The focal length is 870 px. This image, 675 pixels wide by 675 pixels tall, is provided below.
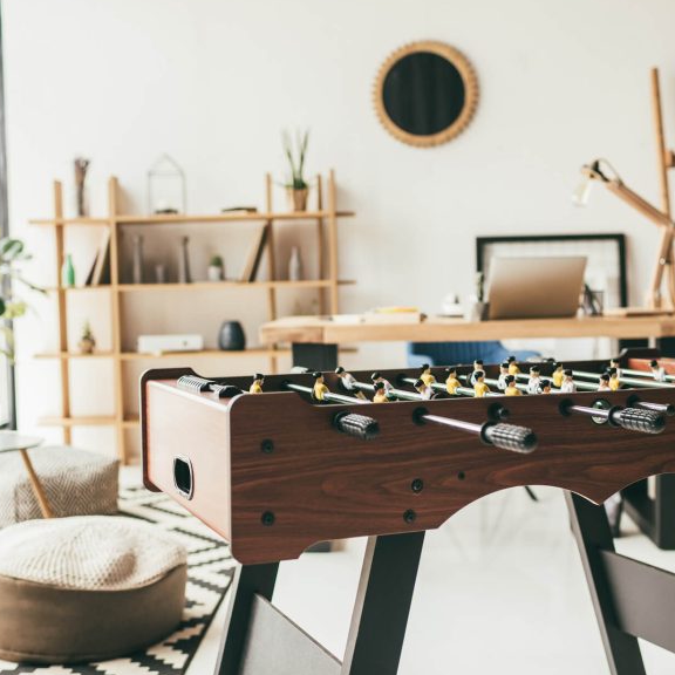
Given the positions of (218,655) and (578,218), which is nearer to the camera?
(218,655)

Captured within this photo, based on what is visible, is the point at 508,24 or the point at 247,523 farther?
the point at 508,24

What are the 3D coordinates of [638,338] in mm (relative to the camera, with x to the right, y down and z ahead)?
(1104, 2, 3188)

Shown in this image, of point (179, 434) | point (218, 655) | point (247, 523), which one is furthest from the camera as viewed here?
point (218, 655)

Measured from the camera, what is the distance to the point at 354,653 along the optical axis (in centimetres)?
140

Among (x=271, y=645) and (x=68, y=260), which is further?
(x=68, y=260)

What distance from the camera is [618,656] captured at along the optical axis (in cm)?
192

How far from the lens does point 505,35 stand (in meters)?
5.04

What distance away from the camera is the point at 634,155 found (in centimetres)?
507

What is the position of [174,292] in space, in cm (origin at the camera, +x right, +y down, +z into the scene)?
(-96, -27, 509)

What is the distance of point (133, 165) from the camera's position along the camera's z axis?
5.04 m

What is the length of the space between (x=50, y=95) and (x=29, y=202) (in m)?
0.64

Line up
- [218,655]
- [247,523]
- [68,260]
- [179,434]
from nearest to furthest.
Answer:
[247,523], [179,434], [218,655], [68,260]

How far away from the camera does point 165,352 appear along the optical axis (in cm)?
483

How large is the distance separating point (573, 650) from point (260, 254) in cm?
317

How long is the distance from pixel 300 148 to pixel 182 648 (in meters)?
3.32

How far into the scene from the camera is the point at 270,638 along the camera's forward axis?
1757mm

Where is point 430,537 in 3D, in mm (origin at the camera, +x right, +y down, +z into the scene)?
(356, 763, 3315)

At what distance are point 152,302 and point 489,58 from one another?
2427mm

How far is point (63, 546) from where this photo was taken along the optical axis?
2.34m

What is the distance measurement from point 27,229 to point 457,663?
3.87 meters

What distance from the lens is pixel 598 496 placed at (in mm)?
1472

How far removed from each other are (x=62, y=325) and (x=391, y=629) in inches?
156
